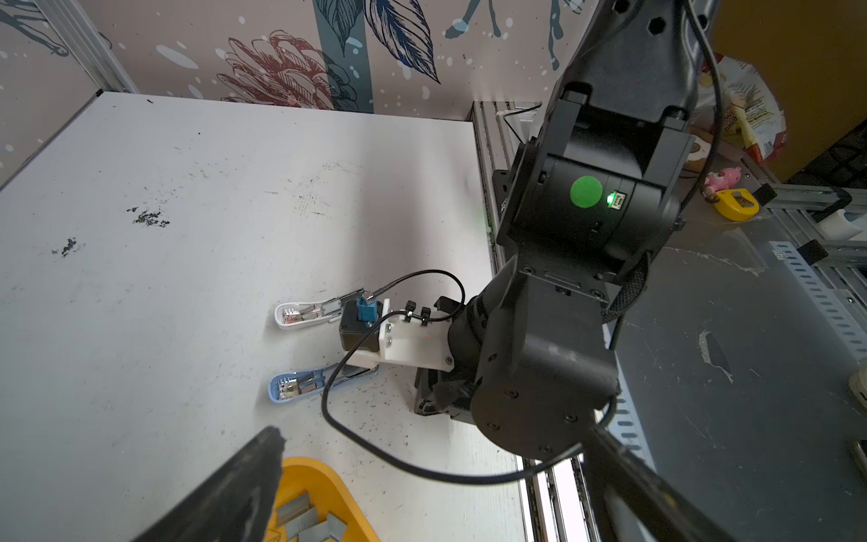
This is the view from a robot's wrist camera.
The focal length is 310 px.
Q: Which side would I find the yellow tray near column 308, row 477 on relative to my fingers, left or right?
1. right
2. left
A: 2
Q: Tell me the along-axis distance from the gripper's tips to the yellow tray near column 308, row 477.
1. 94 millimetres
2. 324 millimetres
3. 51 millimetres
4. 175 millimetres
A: 1
